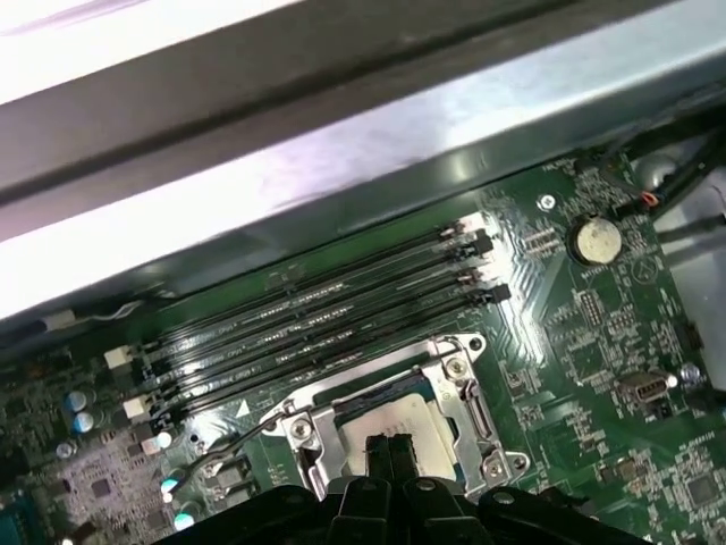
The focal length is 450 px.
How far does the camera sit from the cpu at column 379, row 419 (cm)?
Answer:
It's roughly 18.4cm from the lens.
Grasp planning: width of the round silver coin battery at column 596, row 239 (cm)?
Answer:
My estimate is 2.1cm.
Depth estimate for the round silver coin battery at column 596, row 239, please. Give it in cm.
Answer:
19.4cm or so.
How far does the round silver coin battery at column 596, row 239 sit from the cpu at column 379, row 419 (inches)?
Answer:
That's roughly 4.7in.
